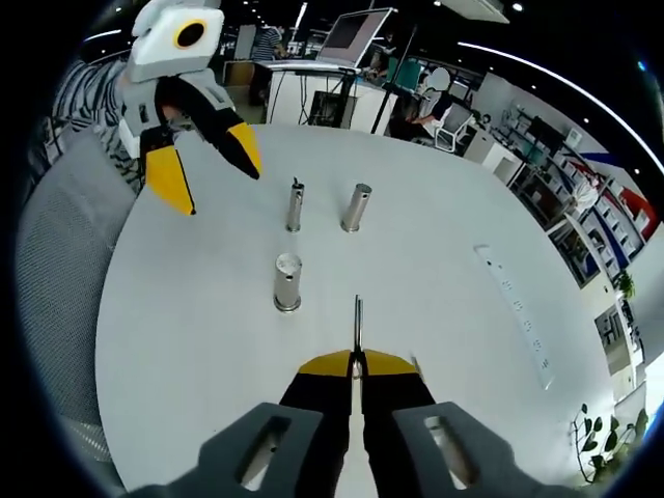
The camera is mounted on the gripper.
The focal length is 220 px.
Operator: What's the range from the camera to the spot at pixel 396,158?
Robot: 49.9 centimeters from the camera.
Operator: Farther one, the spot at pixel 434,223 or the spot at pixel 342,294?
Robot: The spot at pixel 434,223 is farther.
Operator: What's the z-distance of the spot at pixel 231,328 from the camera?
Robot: 17.1 centimeters.
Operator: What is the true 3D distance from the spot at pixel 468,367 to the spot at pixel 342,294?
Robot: I get 17.3 centimeters.
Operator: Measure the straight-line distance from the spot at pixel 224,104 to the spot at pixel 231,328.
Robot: Around 19.8 centimeters, point to point.
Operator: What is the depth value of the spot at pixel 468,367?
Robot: Around 20.1 centimeters.
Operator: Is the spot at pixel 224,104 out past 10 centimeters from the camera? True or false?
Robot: true
